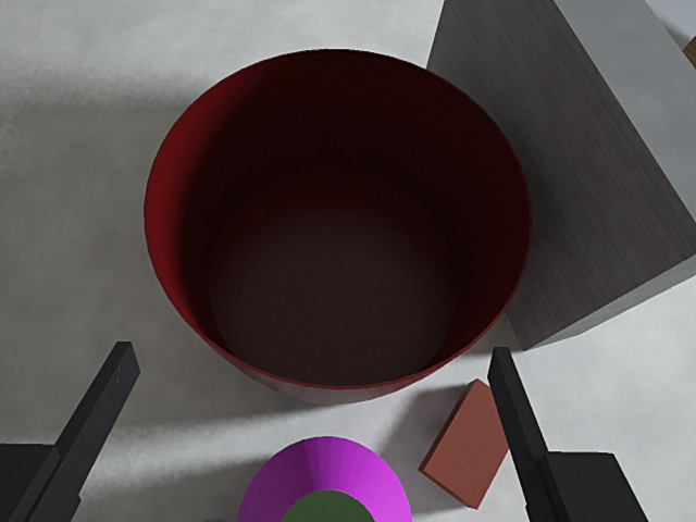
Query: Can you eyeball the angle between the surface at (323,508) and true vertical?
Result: ~90 degrees
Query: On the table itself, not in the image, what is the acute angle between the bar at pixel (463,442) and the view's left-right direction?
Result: ~55 degrees
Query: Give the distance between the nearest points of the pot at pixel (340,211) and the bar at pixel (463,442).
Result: ~25 millimeters
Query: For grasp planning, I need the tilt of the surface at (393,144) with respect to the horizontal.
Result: ~86 degrees
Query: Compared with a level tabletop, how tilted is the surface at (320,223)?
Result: ~0 degrees
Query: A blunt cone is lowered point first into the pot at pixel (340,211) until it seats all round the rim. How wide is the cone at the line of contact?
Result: ~179 millimeters
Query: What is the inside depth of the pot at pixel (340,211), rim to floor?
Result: ~105 millimeters
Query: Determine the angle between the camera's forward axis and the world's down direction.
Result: ~23 degrees
